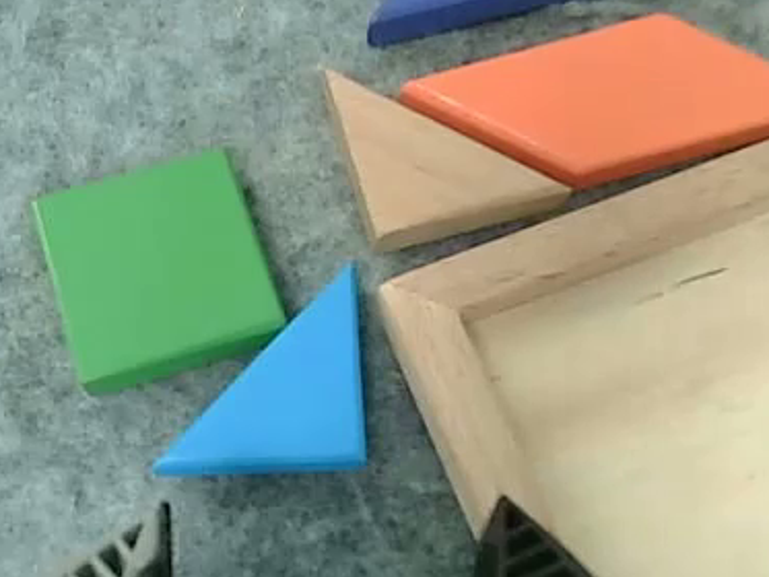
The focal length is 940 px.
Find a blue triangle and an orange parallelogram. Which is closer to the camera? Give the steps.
Blue triangle: at (285, 406), depth ≈ 13.1 cm
Orange parallelogram: at (619, 97), depth ≈ 15.3 cm
Depths: 13.1 < 15.3
Closer to the camera: blue triangle
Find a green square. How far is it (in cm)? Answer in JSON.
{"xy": [155, 266], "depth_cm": 14.1}
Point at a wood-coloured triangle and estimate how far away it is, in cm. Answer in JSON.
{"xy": [423, 180], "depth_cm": 14.8}
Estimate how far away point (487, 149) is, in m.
0.151
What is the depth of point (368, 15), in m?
0.162
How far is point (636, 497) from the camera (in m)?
0.145
